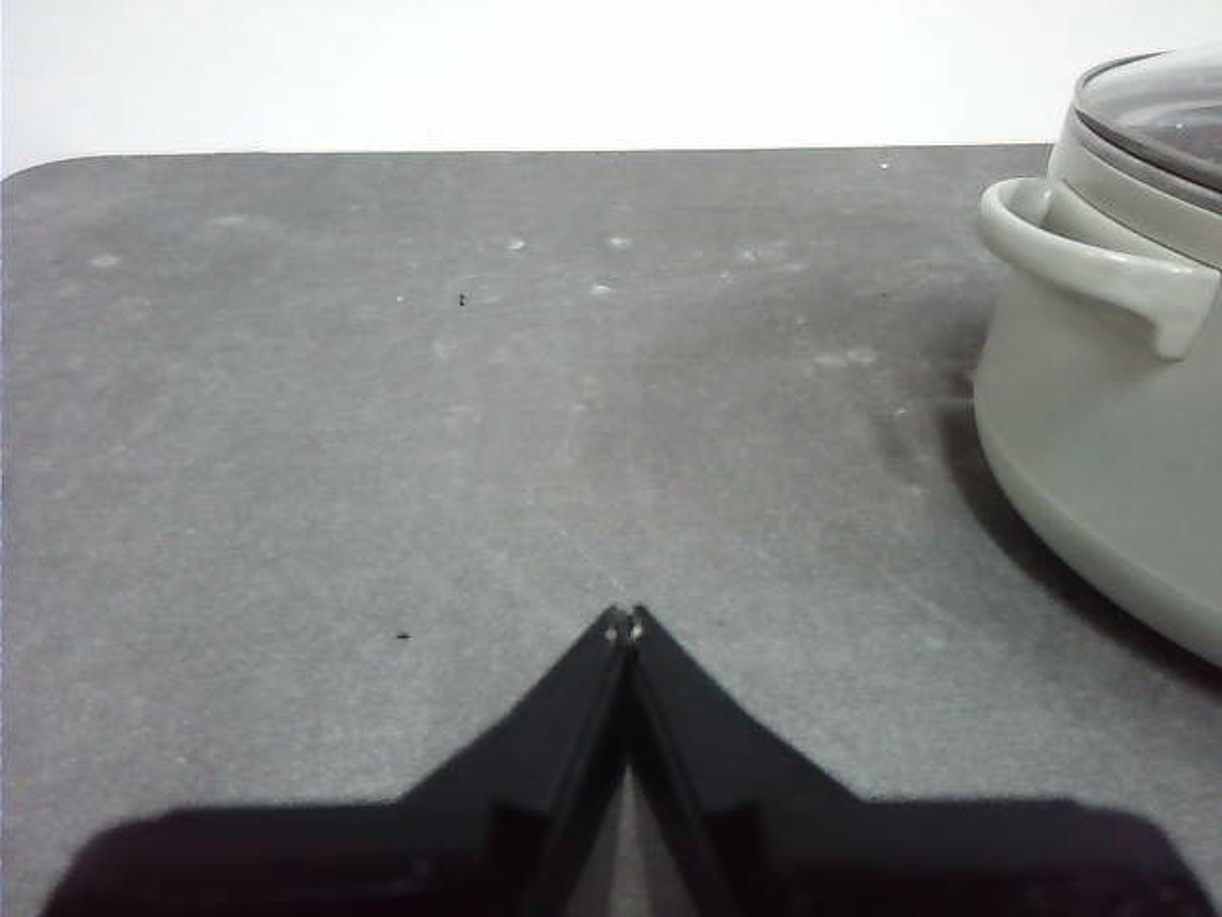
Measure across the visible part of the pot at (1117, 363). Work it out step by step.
Physical size ~ 18.1 cm
Edge pixels: (1096, 67), (1096, 587)
Size in the image = 587 - 67 = 520 px
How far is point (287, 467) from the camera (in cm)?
34.2
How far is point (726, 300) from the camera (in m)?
0.477
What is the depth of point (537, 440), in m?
0.361
